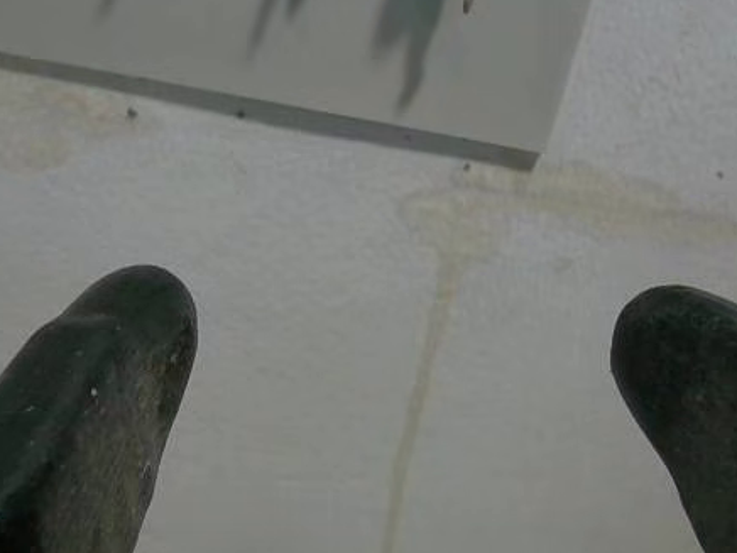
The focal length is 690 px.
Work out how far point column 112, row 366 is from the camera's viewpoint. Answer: Point column 112, row 366 sits about 73 millimeters away.
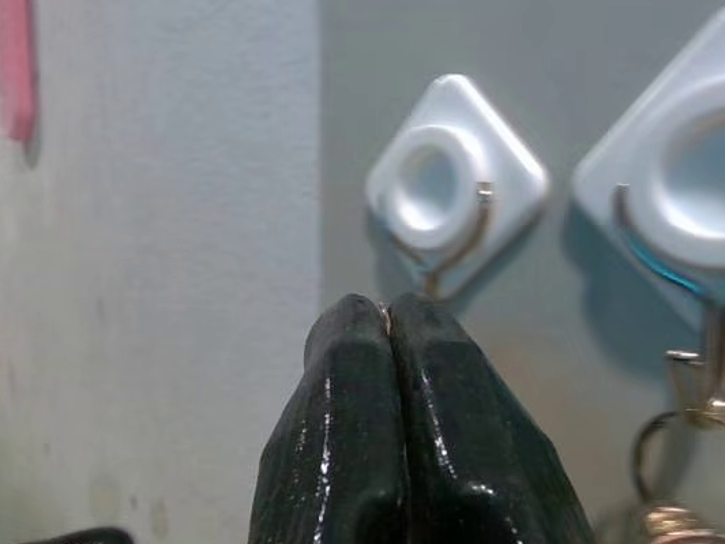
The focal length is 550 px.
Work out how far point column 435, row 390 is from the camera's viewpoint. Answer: Point column 435, row 390 sits about 68 millimeters away.
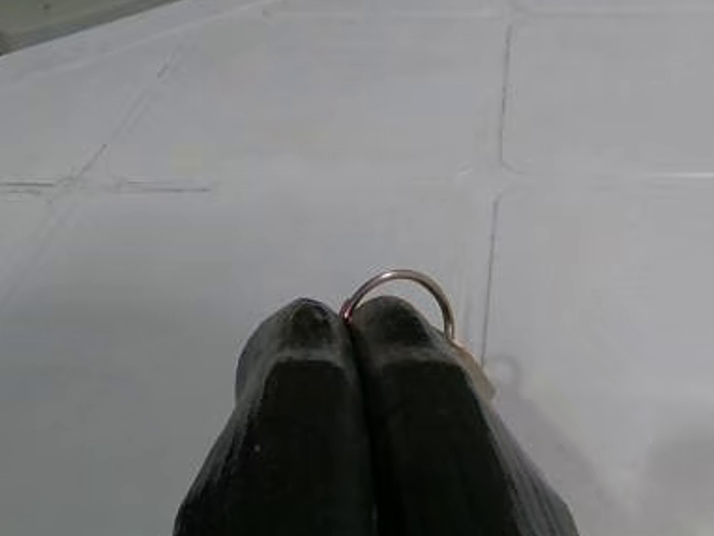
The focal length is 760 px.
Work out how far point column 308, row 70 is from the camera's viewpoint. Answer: Point column 308, row 70 sits about 259 millimeters away.
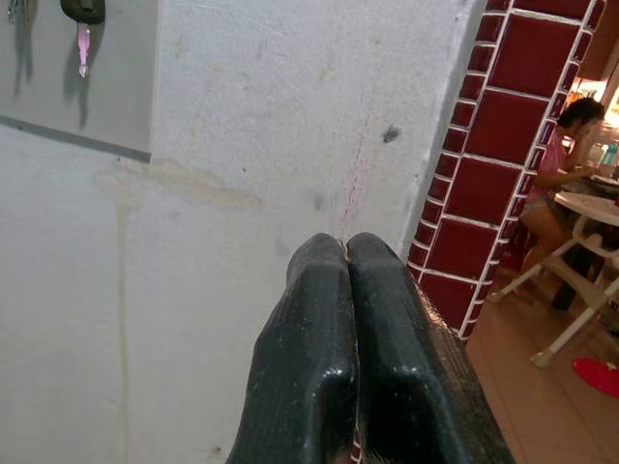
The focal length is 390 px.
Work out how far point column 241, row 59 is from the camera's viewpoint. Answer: Point column 241, row 59 sits about 355 millimeters away.
